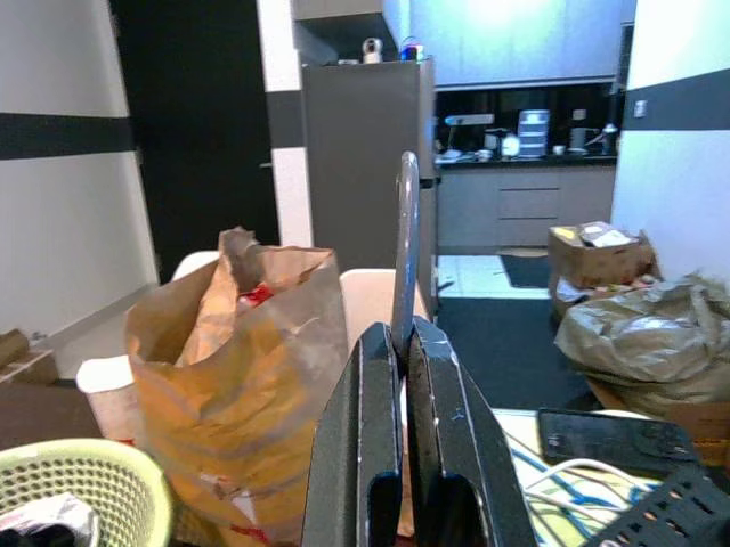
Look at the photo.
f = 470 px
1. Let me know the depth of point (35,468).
48.5 centimetres
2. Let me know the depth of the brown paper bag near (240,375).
36.1 centimetres
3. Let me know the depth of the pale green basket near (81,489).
48.6 centimetres
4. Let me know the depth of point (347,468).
6.7 centimetres
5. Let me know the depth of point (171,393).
35.5 centimetres
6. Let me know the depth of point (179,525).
41.8 centimetres
